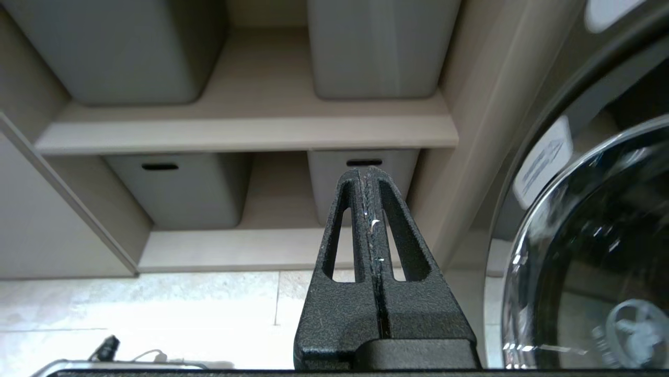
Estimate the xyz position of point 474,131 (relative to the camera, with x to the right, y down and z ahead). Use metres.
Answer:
(0.212, -0.086, 0.520)

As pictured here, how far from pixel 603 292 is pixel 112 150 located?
26.99 inches

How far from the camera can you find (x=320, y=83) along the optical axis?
61.8cm

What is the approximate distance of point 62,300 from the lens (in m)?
0.844

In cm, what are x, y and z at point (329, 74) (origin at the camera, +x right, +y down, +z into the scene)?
(-1.0, -19.9, 59.8)

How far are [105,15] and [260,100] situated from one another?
10.23 inches

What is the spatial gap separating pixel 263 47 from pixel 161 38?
0.940ft

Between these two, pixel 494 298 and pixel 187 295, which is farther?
pixel 187 295

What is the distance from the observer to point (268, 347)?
77.1cm

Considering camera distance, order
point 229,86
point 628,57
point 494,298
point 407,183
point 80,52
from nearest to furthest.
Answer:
1. point 628,57
2. point 494,298
3. point 80,52
4. point 229,86
5. point 407,183

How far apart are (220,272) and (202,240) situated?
10.2 cm

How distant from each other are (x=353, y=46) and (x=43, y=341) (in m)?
0.939

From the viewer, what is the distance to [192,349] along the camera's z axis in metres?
0.770

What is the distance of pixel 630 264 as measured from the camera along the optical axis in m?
0.268

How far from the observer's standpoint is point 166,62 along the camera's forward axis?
56.4cm

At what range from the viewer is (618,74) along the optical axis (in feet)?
0.883

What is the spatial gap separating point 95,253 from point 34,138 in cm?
32.0

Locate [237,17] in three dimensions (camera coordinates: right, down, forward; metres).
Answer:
(-0.238, -0.418, 0.833)

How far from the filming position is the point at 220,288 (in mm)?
865

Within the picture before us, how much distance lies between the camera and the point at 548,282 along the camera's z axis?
1.184ft

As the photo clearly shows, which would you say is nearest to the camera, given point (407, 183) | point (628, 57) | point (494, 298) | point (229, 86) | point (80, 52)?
point (628, 57)

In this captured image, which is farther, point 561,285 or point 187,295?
point 187,295

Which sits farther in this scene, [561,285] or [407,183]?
[407,183]
